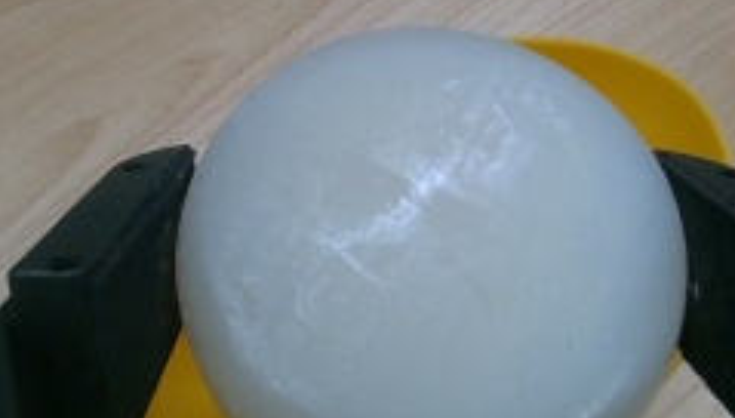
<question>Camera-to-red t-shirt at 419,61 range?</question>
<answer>Not in the image.</answer>
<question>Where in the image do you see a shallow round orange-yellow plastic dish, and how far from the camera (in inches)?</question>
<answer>641,93, 5.2in</answer>
